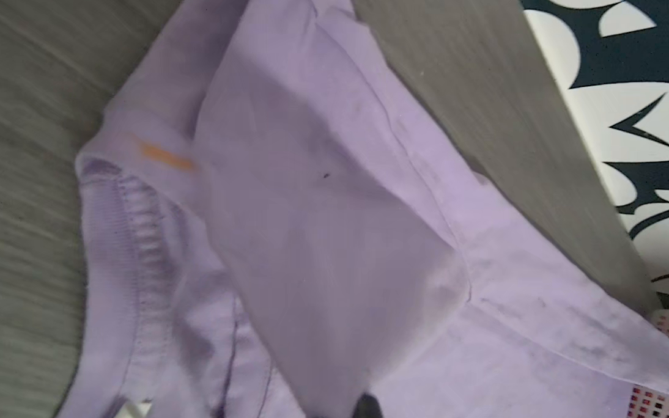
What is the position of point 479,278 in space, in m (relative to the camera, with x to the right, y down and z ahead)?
(0.108, 0.047, 0.303)

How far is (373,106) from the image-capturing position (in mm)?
207

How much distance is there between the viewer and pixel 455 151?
26.1cm

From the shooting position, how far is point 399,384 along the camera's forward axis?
10.32 inches

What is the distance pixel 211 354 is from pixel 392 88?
0.150 m

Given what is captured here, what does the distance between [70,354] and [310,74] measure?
0.136 meters

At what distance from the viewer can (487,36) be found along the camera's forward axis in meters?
0.272

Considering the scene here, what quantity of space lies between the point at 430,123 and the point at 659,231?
485mm

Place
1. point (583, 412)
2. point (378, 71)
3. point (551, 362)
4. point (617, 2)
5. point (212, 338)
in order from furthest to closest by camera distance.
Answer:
point (583, 412), point (551, 362), point (617, 2), point (378, 71), point (212, 338)

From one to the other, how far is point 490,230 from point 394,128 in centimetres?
12.8

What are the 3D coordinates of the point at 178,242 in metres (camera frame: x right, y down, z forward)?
(-0.061, 0.012, 0.164)

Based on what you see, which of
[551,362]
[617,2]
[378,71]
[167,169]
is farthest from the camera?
[551,362]

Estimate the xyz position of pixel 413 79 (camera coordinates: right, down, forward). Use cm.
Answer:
(4.6, -7.1, 23.3)

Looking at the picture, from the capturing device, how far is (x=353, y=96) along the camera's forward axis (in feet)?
0.651

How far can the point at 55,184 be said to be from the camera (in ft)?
0.446

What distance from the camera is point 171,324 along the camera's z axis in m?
0.167

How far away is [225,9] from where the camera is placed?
15.8cm

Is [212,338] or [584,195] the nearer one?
[212,338]

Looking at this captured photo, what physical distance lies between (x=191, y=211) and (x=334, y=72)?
8.8 centimetres

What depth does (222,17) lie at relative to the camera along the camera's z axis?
0.519ft

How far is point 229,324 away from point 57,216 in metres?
0.078

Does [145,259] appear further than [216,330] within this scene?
No
